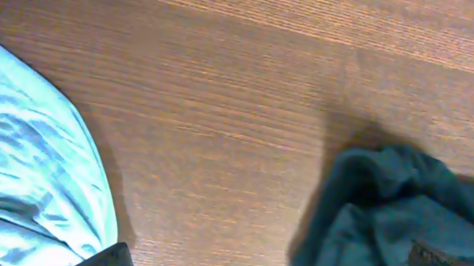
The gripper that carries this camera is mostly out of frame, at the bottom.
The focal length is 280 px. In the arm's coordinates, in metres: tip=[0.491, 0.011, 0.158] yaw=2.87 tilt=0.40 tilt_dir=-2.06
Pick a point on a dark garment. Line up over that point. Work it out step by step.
Dark garment: pixel (395, 200)
Where the gripper would land: (253, 182)
Gap right in the picture ≈ 0.131 m
Gap up in the picture ≈ -0.015 m
Picture right, in the arm's axes = (cos(yaw), sin(yaw)) = (cos(2.87), sin(2.87)) = (-0.963, 0.268)
Picture up, in the arm's axes = (-sin(yaw), cos(yaw)) = (-0.268, -0.963)
Move = gap right × picture right + gap up × picture up = 0.131 × (-0.963, 0.268) + (-0.015) × (-0.268, -0.963) = (-0.122, 0.050) m
Target = tip + move = (0.491, 0.011) + (-0.122, 0.050) = (0.369, 0.061) m
Length of the move = √((-0.122)² + 0.050²) = 0.132 m
Lined up before moving (within 0.02 m)? 0.132 ≥ 0.02, so no
